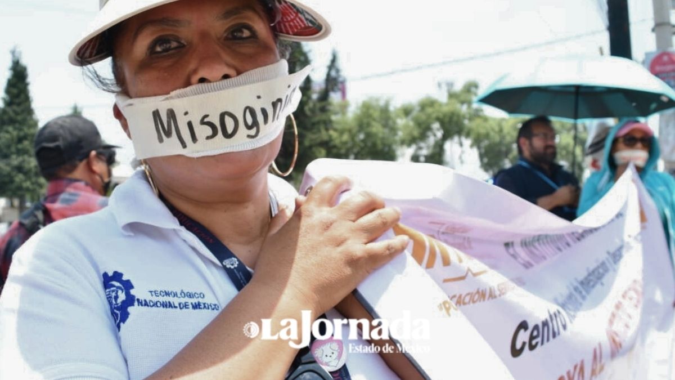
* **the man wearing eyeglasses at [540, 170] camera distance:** 422.0 cm
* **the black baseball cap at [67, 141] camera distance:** 300.8 cm
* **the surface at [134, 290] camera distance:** 151.7 cm
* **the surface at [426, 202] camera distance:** 188.6 cm
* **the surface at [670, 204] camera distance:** 371.9 cm
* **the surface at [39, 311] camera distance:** 143.8 cm
